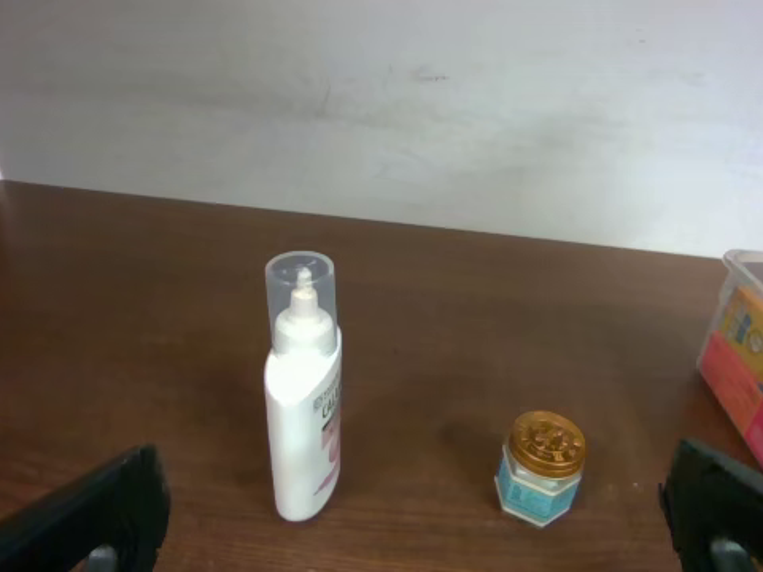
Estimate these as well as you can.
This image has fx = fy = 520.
### How far is the fingertip position from the container at (304, 358), in cm?
About 14.2 cm.

### my fingertips and the small jar: how far apart, in cm?
About 19.2 cm.

